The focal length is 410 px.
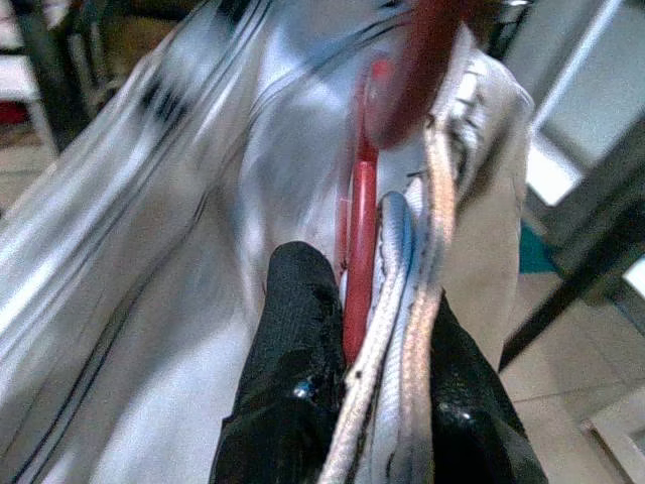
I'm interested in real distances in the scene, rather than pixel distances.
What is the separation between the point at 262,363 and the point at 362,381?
16mm

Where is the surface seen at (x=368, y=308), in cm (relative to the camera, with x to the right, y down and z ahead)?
(0.8, 1.2, 6.9)

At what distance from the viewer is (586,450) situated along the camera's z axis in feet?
3.00

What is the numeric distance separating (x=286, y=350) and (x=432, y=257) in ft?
0.09

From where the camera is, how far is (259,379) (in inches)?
2.41

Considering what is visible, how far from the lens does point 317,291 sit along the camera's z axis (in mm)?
75

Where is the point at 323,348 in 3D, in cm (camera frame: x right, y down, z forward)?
(0.1, 1.7, 6.4)

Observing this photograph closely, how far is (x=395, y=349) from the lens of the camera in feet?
0.20

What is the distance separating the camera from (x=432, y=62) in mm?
67

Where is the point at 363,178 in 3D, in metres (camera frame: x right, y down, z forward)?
(0.009, -0.012, 0.080)

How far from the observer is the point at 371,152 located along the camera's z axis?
0.264 feet

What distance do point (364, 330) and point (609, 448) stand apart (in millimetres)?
1170

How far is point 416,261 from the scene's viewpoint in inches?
2.55

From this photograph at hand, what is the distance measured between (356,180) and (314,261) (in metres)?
0.02

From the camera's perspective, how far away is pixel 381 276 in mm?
69

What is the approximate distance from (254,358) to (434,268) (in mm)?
32

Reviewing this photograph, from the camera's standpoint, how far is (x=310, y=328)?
6.7 centimetres
